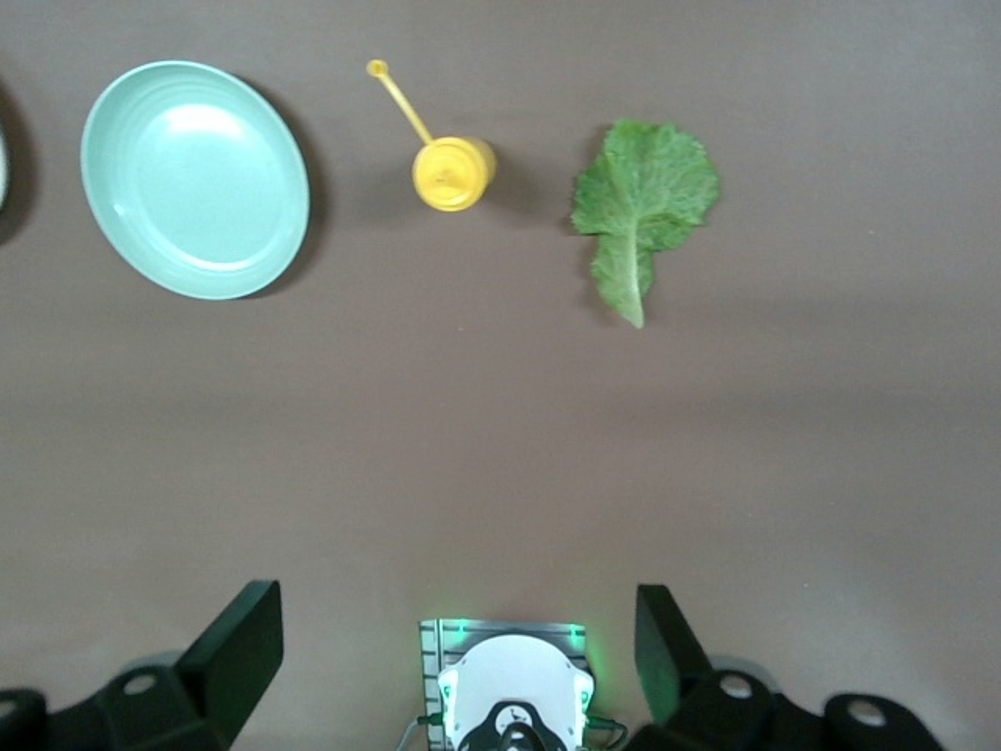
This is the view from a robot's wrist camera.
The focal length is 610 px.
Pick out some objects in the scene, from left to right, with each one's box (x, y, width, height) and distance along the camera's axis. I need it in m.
- turquoise plate: [81, 61, 229, 238]; 0.543 m
- yellow measuring spoon: [366, 59, 130, 152]; 0.391 m
- green lettuce leaf: [571, 120, 148, 207]; 0.516 m

